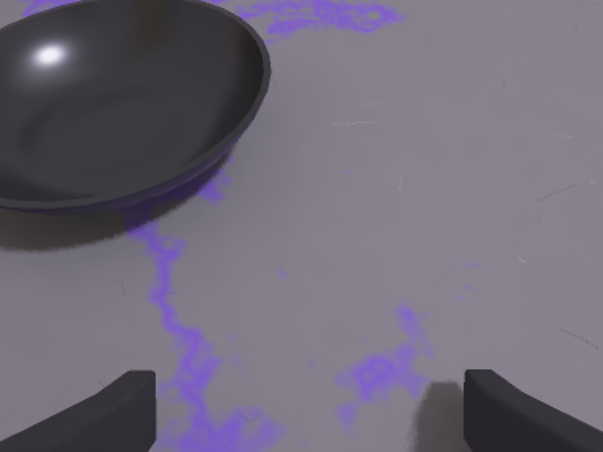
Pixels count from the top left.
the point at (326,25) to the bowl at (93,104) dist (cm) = 13.2
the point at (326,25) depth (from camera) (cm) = 29.0
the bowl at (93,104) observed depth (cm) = 24.7
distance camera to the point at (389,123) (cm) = 23.5
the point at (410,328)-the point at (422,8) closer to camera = point at (410,328)
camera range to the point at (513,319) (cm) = 17.1
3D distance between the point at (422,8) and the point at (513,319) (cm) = 20.1
